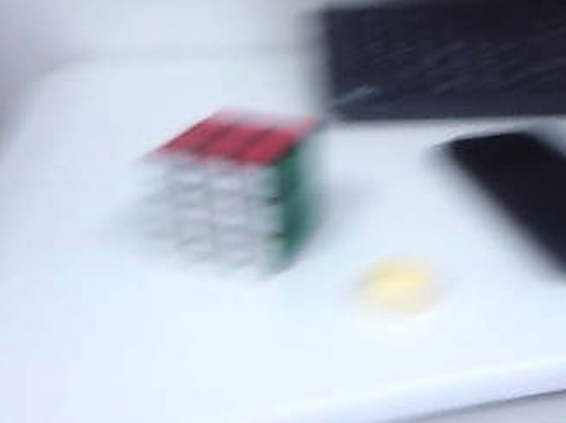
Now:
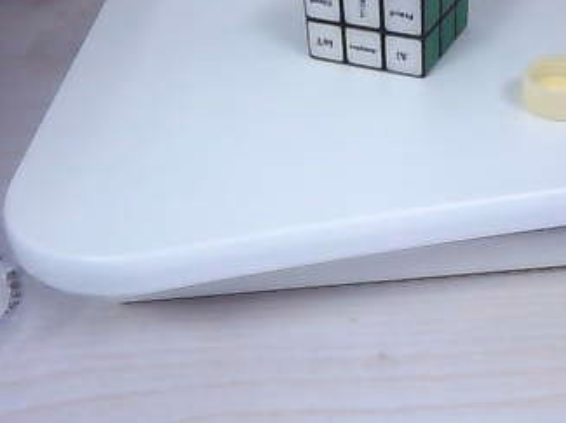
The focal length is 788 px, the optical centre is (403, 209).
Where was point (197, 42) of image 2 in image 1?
[64, 242]
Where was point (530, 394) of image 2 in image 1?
out of view
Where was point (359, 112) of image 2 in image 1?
[214, 312]
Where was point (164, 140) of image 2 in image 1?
[20, 348]
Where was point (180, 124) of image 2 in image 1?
[37, 331]
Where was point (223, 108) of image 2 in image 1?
[82, 312]
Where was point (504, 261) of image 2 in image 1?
out of view
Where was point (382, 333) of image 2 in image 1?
out of view
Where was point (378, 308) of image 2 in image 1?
out of view
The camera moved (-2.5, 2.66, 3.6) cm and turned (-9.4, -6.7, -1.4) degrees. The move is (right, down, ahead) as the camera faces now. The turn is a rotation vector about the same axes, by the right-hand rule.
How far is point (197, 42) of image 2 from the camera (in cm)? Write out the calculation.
Match in image 1: (64, 242)
Lens distortion: small
Without the rotation = (64, 242) rotated by (9.4, 6.7, 1.4) degrees = (167, 106)
Shift in y = 106 − 42 = 64 px
Pixels from centre = 106 − 209 = -103 px
Depth = (focal length × move down − pixels from centre × move ahead) / shift = (788 × 2.66 − (-103) × 3.6) / 64 = (2096.08 − (-370.8)) / 64 = 2466.88 / 64 = 38.5 cm
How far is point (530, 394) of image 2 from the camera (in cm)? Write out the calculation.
Match in image 1: out of view, so can't triangulate
Depth ≈ 28.3 cm
